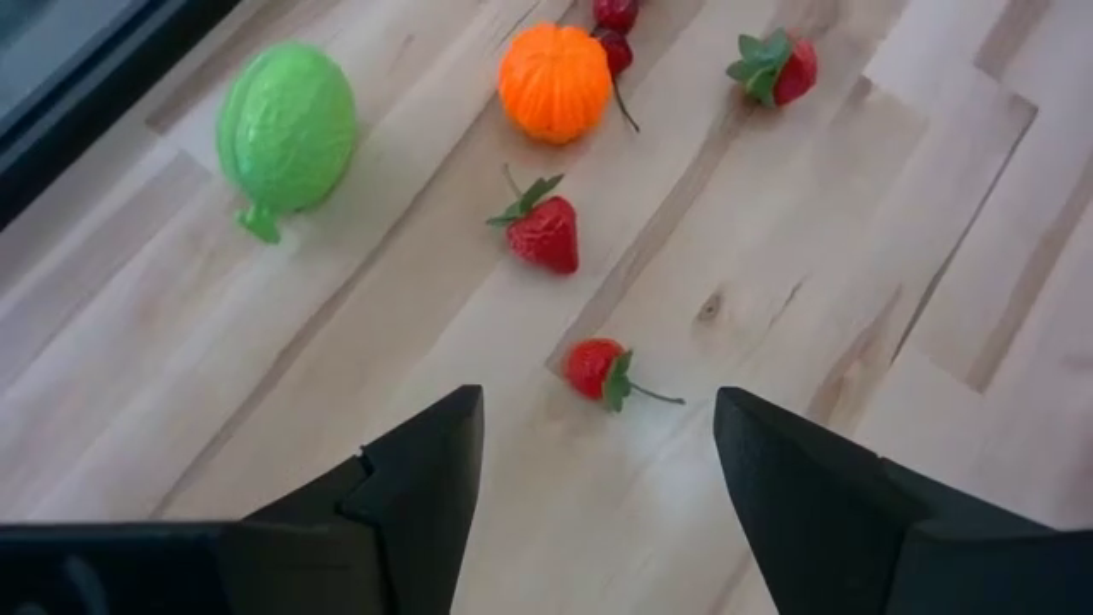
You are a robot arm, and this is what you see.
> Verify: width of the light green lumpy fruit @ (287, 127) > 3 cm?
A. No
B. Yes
B.
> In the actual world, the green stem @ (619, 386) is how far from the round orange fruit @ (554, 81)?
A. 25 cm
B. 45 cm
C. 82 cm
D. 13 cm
D.
